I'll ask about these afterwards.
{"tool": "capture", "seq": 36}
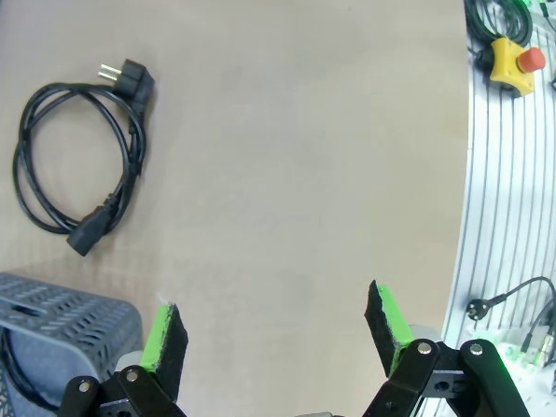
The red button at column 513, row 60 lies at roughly 409 mm from the camera.
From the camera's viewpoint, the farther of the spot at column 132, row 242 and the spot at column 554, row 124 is the spot at column 554, row 124.
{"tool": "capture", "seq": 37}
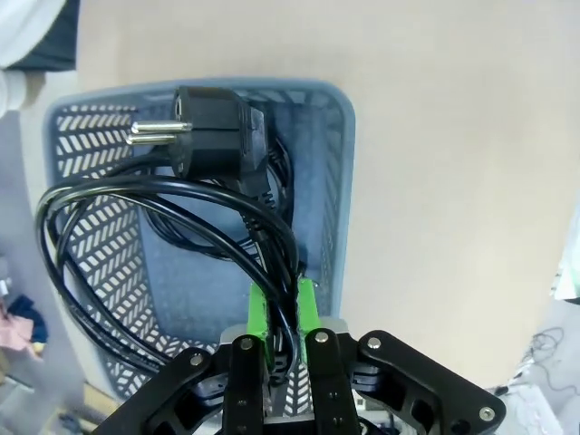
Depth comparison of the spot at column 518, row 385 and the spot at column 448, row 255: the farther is the spot at column 518, row 385.
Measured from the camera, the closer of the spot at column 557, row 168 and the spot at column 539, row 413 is the spot at column 557, row 168.
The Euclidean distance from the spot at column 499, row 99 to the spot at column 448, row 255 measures 175 mm.
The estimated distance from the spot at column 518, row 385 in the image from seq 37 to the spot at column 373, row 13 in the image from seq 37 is 2124 mm.
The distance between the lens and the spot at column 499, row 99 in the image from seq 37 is 268 mm.
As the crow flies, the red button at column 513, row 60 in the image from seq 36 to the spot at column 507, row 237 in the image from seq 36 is 293 mm.
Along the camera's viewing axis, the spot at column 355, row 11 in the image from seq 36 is 303 mm out.
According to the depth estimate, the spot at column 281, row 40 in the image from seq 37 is 272 mm from the camera.
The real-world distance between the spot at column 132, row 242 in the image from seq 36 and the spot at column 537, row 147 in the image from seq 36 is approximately 645 mm.
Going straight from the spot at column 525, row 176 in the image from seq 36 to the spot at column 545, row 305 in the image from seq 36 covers 255 mm.
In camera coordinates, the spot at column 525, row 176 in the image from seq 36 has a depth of 475 mm.
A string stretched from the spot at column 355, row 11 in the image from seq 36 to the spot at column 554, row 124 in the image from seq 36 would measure 482 mm.
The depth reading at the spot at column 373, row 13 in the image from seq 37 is 255 mm.
